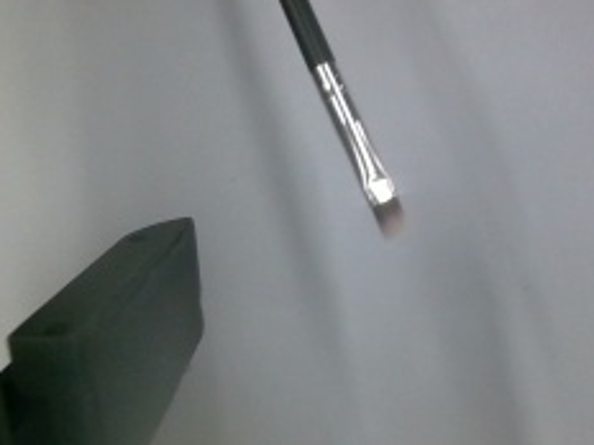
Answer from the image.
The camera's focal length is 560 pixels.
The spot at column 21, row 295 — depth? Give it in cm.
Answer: 18.5 centimetres
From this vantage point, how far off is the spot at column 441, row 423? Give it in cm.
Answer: 15.9 centimetres
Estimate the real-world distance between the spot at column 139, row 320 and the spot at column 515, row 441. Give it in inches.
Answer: 4.8 inches
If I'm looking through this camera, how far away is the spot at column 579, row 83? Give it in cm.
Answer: 17.1 centimetres
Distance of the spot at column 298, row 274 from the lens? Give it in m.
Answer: 0.173 metres
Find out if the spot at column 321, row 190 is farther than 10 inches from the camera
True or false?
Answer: false
